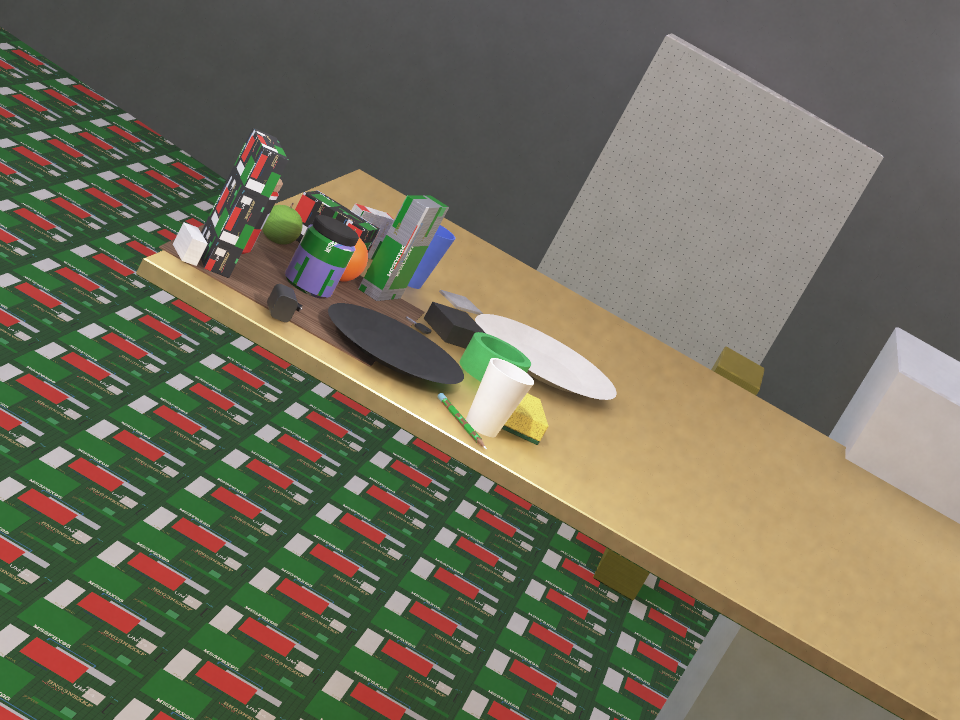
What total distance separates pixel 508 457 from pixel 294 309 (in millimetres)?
364

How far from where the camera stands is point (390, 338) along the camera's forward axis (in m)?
2.922

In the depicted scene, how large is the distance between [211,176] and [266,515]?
2.582m

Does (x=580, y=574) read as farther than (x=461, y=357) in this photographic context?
Yes

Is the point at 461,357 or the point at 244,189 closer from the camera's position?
the point at 244,189

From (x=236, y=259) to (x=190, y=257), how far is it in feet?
0.218

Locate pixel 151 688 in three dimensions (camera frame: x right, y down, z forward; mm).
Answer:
(-583, 583, 3485)

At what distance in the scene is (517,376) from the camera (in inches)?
109.44

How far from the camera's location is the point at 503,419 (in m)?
2.749

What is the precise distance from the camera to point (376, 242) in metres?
3.282

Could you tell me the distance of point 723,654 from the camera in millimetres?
3823

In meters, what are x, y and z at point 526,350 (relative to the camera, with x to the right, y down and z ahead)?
(0.077, -0.016, 3.248)

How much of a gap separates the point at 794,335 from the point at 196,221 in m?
1.900

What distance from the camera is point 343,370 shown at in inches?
106.37

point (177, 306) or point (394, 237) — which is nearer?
point (394, 237)

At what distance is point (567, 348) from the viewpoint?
3.327 m

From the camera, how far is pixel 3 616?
3456mm
